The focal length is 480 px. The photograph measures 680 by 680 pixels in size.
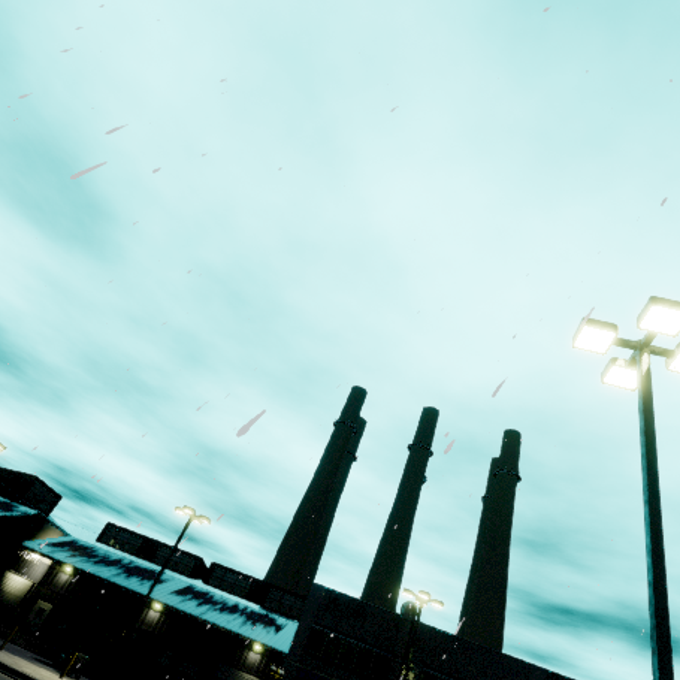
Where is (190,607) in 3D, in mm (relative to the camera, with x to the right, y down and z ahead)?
(-11192, 20588, 38193)

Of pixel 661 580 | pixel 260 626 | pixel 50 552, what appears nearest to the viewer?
pixel 661 580

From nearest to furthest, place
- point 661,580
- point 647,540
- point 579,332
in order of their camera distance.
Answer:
point 661,580, point 647,540, point 579,332

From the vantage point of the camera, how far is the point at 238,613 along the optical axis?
39.9 m

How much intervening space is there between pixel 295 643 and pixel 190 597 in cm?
1099

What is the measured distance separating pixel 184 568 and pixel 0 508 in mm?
16597

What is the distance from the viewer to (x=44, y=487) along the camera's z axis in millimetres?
46573

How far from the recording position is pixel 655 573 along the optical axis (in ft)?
21.1

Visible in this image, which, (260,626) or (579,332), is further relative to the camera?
(260,626)

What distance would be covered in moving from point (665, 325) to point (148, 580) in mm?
44305

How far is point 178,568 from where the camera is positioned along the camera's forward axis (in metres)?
47.8

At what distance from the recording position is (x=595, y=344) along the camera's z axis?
9209 millimetres

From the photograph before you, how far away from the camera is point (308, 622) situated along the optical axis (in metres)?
34.8

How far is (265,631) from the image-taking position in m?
37.8

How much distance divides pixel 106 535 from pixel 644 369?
54062mm

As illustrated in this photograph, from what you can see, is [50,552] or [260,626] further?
[50,552]

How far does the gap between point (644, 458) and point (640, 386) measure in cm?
147

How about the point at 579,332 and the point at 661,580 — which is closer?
the point at 661,580

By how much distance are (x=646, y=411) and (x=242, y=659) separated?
4250 centimetres

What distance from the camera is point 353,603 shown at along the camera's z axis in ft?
117

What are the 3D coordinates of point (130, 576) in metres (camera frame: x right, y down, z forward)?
(-16.90, 19.45, 41.13)

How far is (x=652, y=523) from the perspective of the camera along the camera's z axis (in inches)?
269

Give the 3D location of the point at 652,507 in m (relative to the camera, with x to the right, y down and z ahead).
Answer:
(4.74, 2.53, 6.97)
